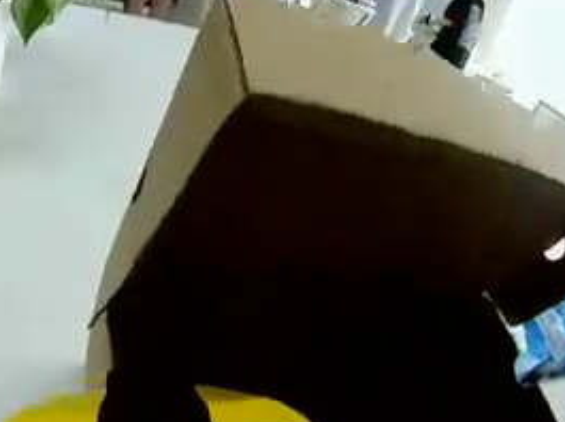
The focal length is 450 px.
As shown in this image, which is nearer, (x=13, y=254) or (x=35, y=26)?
(x=13, y=254)

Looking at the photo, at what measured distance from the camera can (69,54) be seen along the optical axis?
62.1 cm

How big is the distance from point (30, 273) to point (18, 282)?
1.3 centimetres

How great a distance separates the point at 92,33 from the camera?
0.739 meters

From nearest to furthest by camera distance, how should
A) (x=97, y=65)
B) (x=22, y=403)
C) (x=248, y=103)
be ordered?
(x=248, y=103) → (x=22, y=403) → (x=97, y=65)

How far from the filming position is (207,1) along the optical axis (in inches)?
105.48

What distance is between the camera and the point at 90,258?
32.2 cm

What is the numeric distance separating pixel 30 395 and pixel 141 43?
724 millimetres

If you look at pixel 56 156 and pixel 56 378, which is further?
pixel 56 156

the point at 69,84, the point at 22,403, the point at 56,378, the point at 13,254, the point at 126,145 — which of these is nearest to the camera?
the point at 22,403

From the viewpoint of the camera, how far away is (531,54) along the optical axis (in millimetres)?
4932

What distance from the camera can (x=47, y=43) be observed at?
0.628 metres

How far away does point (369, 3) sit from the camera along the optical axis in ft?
10.790

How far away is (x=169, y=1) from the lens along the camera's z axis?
8.579 ft

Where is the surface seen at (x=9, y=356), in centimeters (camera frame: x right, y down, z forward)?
(-16.0, 9.3, 22.7)

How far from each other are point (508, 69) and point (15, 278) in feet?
20.398

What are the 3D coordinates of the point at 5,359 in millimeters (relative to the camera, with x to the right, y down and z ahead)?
(-162, 94, 225)

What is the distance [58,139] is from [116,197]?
0.108 m

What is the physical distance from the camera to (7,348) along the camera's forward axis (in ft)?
0.760

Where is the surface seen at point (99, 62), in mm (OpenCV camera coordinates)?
(-279, -234, 635)

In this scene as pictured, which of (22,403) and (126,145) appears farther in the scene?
(126,145)

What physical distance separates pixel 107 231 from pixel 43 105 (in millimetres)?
229

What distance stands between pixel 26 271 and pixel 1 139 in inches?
7.34
